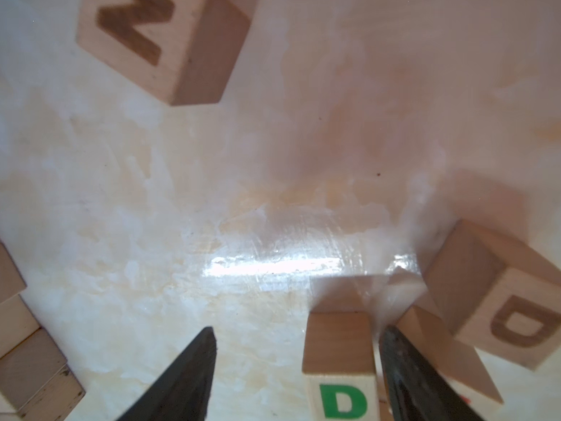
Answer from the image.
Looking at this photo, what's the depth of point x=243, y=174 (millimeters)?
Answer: 105 mm
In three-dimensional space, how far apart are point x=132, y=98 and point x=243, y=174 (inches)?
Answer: 2.1 in
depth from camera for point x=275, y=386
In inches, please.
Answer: 5.8 in
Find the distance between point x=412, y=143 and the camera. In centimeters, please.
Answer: 8.7 cm
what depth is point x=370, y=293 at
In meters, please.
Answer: 0.113 m
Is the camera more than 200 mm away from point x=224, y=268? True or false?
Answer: false
